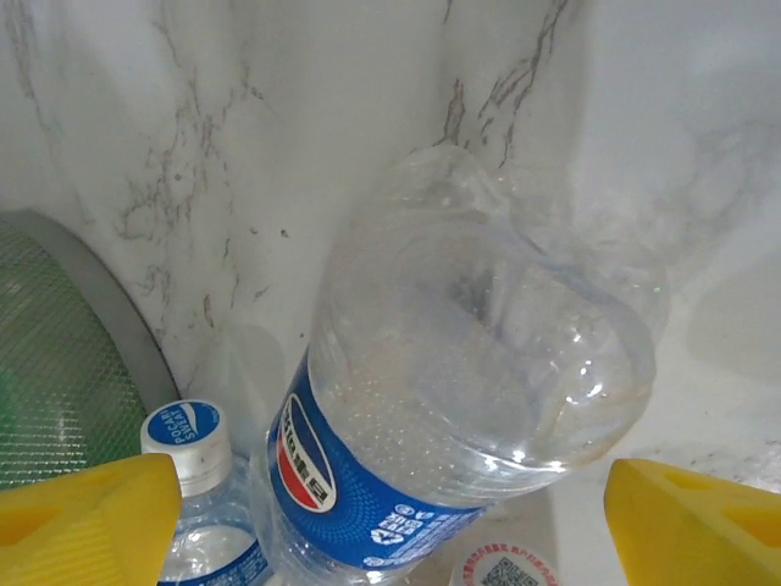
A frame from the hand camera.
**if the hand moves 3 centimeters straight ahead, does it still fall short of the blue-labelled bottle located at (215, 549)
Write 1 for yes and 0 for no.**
1

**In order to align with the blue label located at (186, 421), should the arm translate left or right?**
left

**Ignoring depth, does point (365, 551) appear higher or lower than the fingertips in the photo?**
lower

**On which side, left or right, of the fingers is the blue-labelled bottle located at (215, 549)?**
left

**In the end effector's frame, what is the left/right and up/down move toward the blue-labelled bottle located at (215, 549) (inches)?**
left by 2.6 and down by 3.4

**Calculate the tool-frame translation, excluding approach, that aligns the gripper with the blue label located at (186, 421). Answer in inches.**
left by 3.0 and down by 1.7

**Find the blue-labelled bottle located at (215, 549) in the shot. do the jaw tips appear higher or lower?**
higher

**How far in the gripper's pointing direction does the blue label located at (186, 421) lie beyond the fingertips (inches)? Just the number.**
2.7

